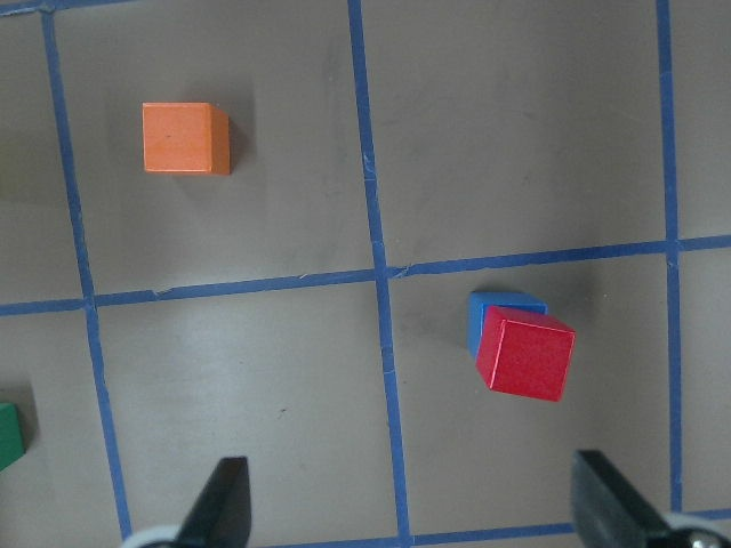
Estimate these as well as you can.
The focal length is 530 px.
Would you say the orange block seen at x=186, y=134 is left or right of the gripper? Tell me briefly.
Left, no doubt.
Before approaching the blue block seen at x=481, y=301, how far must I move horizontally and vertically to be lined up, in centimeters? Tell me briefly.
Adjust 7.3 cm to the right and 1.5 cm up.
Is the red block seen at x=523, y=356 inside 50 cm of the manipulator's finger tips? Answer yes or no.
yes
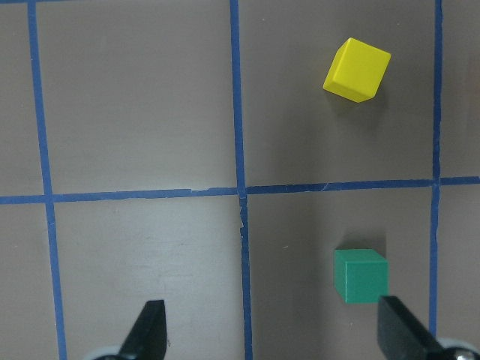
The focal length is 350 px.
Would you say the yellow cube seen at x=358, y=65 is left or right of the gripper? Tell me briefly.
Right, no doubt.
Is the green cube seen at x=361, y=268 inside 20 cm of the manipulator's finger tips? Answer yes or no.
no
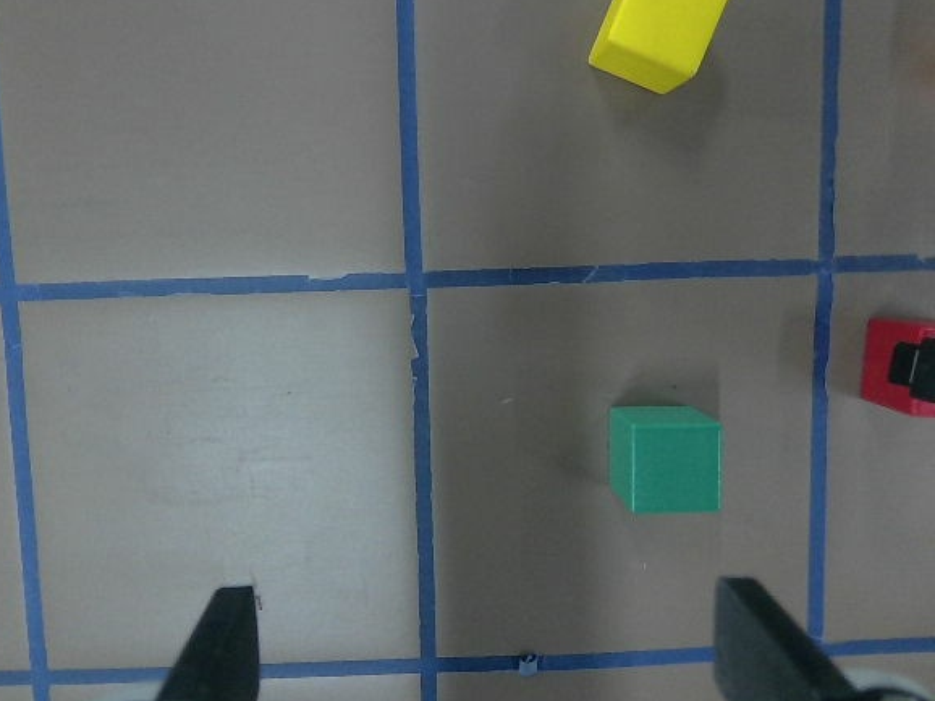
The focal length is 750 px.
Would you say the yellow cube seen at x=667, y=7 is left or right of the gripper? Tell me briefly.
Right, no doubt.
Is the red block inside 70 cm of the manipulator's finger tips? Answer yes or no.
yes
